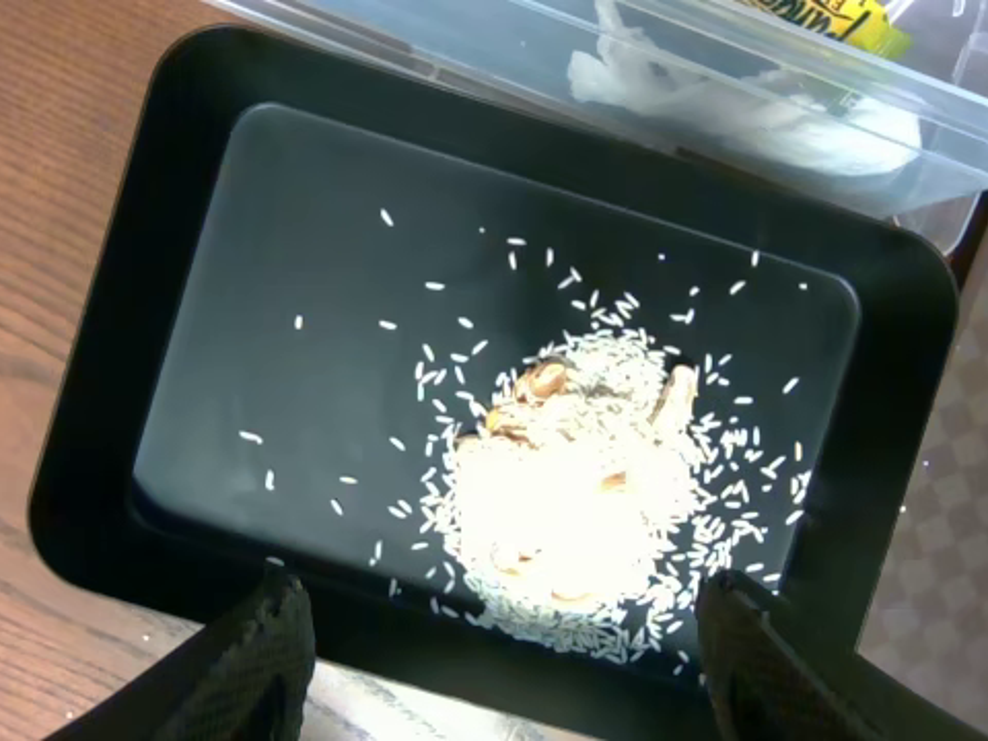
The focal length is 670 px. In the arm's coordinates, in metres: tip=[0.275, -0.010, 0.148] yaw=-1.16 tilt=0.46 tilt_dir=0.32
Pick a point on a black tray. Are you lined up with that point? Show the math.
Black tray: at (295, 140)
Spot straight below the gripper: (478, 465)
Error right in the picture ≈ -0.069 m
Error up in the picture ≈ 0.120 m
Picture right, in the arm's axes = (cos(yaw), sin(yaw)) = (cos(-1.16), sin(-1.16)) = (0.399, -0.917)
Picture up, in the arm's axes = (-sin(yaw), cos(yaw)) = (0.917, 0.399)
Move = error right × picture right + error up × picture up = -0.069 × (0.399, -0.917) + 0.120 × (0.917, 0.399) = (0.083, 0.111) m
New position = tip + move = (0.275, -0.010) + (0.083, 0.111) = (0.358, 0.101) m
Length of the move = √(0.083² + 0.111²) = 0.139 m
Lined up (within 0.02 m)? 0.139 ≥ 0.02, so no
